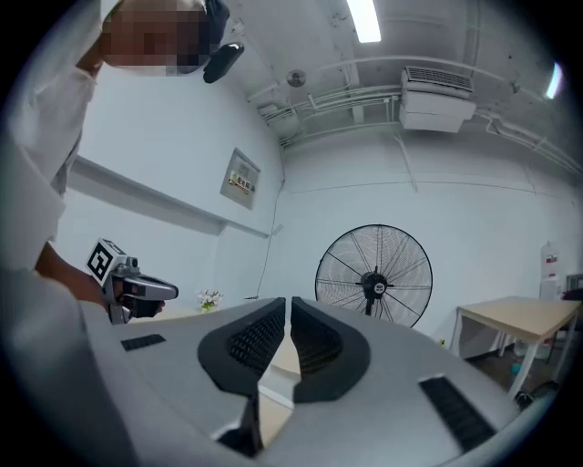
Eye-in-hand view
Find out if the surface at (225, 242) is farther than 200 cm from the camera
No
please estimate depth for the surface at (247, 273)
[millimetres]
1574 mm, roughly.
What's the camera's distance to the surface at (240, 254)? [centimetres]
It's 148.5 cm away.
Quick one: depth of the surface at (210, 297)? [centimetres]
73.7 cm or so.
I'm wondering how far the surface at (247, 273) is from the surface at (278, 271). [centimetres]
~43.8 cm
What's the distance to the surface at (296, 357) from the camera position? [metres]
I'd say 0.478 m.
